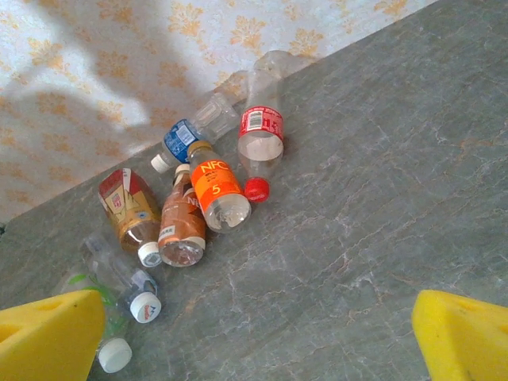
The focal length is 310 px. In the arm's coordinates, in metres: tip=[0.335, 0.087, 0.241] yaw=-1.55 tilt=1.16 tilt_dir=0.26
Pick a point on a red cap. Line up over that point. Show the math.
Red cap: pixel (256, 186)
Where the gripper would land: (387, 376)
Gap right in the image ≈ -0.096 m
Gap up in the image ≈ 0.199 m
Image right, in the arm's axes = (cos(yaw), sin(yaw)) = (cos(-1.55), sin(-1.55)) = (0.021, -1.000)
Image up, in the arm's axes = (-sin(yaw), cos(yaw)) = (1.000, 0.021)
Move = gap right · image right + gap up · image up = -0.096 · (0.021, -1.000) + 0.199 · (1.000, 0.021) = (0.197, 0.100) m
New position = tip + move = (0.335, 0.087) + (0.197, 0.100) = (0.532, 0.187) m
Distance to move = √(0.197² + 0.100²) = 0.221 m
Lined up already (within 0.02 m)? 0.221 ≥ 0.02, so no
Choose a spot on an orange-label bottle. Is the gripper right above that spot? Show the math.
Orange-label bottle: pixel (214, 180)
Where the gripper would land: (387, 376)
Gap right in the image ≈ -0.146 m
Gap up in the image ≈ 0.213 m
Image right, in the arm's axes = (cos(yaw), sin(yaw)) = (cos(-1.55), sin(-1.55)) = (0.021, -1.000)
Image up, in the arm's axes = (-sin(yaw), cos(yaw)) = (1.000, 0.021)
Move = gap right · image right + gap up · image up = -0.146 · (0.021, -1.000) + 0.213 · (1.000, 0.021) = (0.210, 0.150) m
New position = tip + move = (0.335, 0.087) + (0.210, 0.150) = (0.545, 0.237) m
Distance to move = √(0.210² + 0.150²) = 0.258 m
Lined up (within 0.02 m)? 0.258 ≥ 0.02, so no
